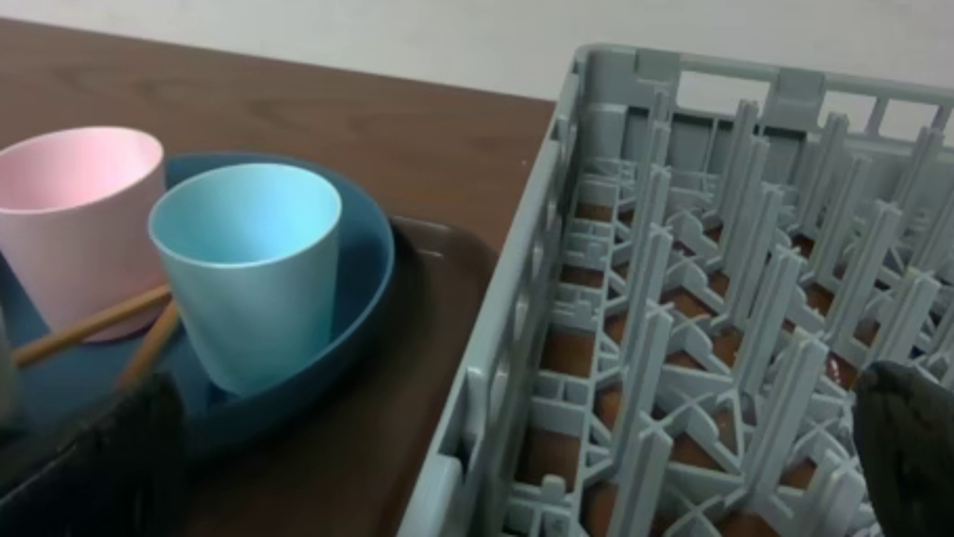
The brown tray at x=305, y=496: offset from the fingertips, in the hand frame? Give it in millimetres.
80 millimetres left, 154 millimetres down, 119 millimetres forward.
